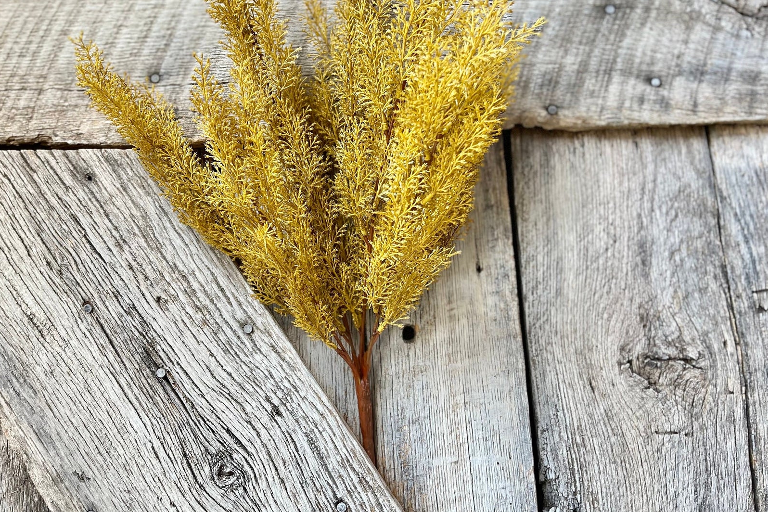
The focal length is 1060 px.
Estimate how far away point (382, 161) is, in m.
0.782
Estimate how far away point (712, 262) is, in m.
0.894
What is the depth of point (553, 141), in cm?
91.8
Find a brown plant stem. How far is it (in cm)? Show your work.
Pixel: (365, 411)
Endpoints: (360, 367), (373, 464)
Span in pixels = sqrt((373 - 360)^2 + (464 - 367)^2) = 98 px
True span ≈ 7.7 cm
Distance = focal length * true span / span in pixels = 1060 * 7.7 / 98 = 83.3 cm
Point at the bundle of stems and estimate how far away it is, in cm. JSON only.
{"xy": [338, 129], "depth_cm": 81.6}
